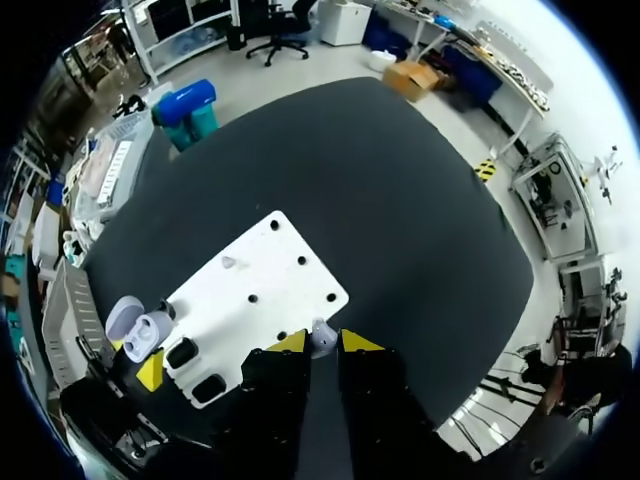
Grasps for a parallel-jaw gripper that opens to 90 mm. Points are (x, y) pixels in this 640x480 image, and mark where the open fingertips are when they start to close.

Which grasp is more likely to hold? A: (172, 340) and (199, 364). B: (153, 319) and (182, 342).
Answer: A

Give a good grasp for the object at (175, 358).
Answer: [[177, 337], [197, 365]]

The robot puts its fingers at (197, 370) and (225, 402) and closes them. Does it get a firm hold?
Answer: Yes

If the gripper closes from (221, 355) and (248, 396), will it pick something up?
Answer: No

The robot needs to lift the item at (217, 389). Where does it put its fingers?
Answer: [[200, 372], [222, 400]]

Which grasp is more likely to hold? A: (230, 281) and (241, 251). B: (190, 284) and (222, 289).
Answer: A

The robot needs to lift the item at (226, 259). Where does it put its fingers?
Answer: [[228, 278], [239, 252]]

